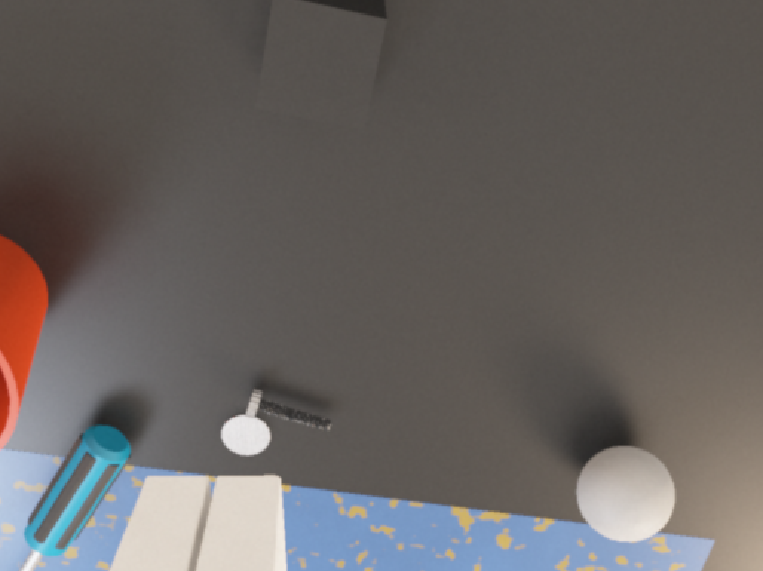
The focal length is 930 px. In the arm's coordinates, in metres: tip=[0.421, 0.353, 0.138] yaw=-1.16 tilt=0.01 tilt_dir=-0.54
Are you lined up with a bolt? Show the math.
Bolt: pixel (282, 411)
Where the gripper would land: (303, 94)
Gap right in the picture ≈ -0.016 m
Gap up in the picture ≈ -0.155 m
Picture right, in the arm's axes = (cos(yaw), sin(yaw)) = (cos(-1.16), sin(-1.16)) = (0.399, -0.917)
Picture up, in the arm's axes = (-sin(yaw), cos(yaw)) = (0.917, 0.399)
Move = gap right × picture right + gap up × picture up = -0.016 × (0.399, -0.917) + (-0.155) × (0.917, 0.399) = (-0.149, -0.047) m
Goal = tip + move = (0.421, 0.353) + (-0.149, -0.047) = (0.272, 0.306) m
Distance to move = √((-0.149)² + (-0.047)²) = 0.156 m
Lined up (within 0.02 m)? 0.156 ≥ 0.02, so no
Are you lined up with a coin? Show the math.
Coin: pixel (245, 435)
Where the gripper would land: (303, 94)
Gap right in the picture ≈ -0.035 m
Gap up in the picture ≈ -0.173 m
Picture right, in the arm's axes = (cos(yaw), sin(yaw)) = (cos(-1.16), sin(-1.16)) = (0.399, -0.917)
Picture up, in the arm's axes = (-sin(yaw), cos(yaw)) = (0.917, 0.399)
Move = gap right × picture right + gap up × picture up = -0.035 × (0.399, -0.917) + (-0.173) × (0.917, 0.399) = (-0.173, -0.037) m
Goal = tip + move = (0.421, 0.353) + (-0.173, -0.037) = (0.248, 0.316) m
Distance to move = √((-0.173)² + (-0.037)²) = 0.177 m
Lined up (within 0.02 m)? 0.177 ≥ 0.02, so no
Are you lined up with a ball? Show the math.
Ball: pixel (625, 494)
Where the gripper would land: (303, 94)
Gap right in the picture ≈ 0.139 m
Gap up in the picture ≈ -0.180 m
Picture right, in the arm's axes = (cos(yaw), sin(yaw)) = (cos(-1.16), sin(-1.16)) = (0.399, -0.917)
Picture up, in the arm's axes = (-sin(yaw), cos(yaw)) = (0.917, 0.399)
Move = gap right × picture right + gap up × picture up = 0.139 × (0.399, -0.917) + (-0.180) × (0.917, 0.399) = (-0.110, -0.199) m
Goal = tip + move = (0.421, 0.353) + (-0.110, -0.199) = (0.311, 0.154) m
Distance to move = √((-0.110)² + (-0.199)²) = 0.227 m
Lined up (within 0.02 m)? 0.227 ≥ 0.02, so no
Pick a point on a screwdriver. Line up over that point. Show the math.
Screwdriver: pixel (67, 506)
Where the gripper would land: (303, 94)
Gap right in the picture ≈ -0.119 m
Gap up in the picture ≈ -0.198 m
Picture right, in the arm's axes = (cos(yaw), sin(yaw)) = (cos(-1.16), sin(-1.16)) = (0.399, -0.917)
Picture up, in the arm's axes = (-sin(yaw), cos(yaw)) = (0.917, 0.399)
Move = gap right × picture right + gap up × picture up = -0.119 × (0.399, -0.917) + (-0.198) × (0.917, 0.399) = (-0.229, 0.030) m
Goal = tip + move = (0.421, 0.353) + (-0.229, 0.030) = (0.192, 0.383) m
Distance to move = √((-0.229)² + 0.030²) = 0.231 m
Lined up before the move (within 0.02 m)? 0.231 ≥ 0.02, so no
